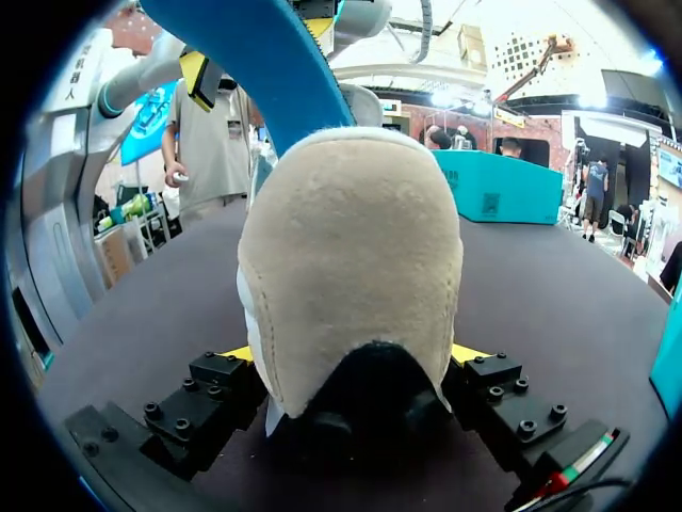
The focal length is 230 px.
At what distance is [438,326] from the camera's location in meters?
0.061

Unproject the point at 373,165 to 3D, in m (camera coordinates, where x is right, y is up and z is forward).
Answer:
(0.004, 0.023, 0.051)

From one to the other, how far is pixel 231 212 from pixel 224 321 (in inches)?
18.81

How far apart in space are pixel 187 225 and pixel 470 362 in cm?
102.5

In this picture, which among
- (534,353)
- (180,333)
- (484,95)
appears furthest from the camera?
(484,95)

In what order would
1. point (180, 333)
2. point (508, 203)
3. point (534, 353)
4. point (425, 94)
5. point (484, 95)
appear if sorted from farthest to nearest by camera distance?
point (425, 94) > point (484, 95) > point (508, 203) > point (180, 333) > point (534, 353)

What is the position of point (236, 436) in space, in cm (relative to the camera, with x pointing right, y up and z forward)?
(-6.3, -9.2, 7.8)

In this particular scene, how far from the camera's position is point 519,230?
1.169ft

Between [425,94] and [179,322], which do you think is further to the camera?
[425,94]

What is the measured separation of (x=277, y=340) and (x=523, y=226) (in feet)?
1.674

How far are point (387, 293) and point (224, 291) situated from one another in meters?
0.206

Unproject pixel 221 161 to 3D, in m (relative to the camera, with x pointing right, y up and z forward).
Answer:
(-0.562, 0.419, 0.741)

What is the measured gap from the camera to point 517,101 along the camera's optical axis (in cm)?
373.6

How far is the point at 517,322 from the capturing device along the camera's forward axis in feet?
0.483

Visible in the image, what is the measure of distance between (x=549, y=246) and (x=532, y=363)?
0.297 metres

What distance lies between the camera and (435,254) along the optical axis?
0.186 ft

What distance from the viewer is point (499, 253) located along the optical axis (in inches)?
10.53

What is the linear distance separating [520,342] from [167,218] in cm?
237.7

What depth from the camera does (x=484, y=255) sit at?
0.262 m

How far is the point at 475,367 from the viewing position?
6.6 centimetres

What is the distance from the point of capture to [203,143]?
661mm

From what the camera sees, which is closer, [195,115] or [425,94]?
[195,115]

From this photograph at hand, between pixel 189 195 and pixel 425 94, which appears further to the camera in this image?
pixel 425 94
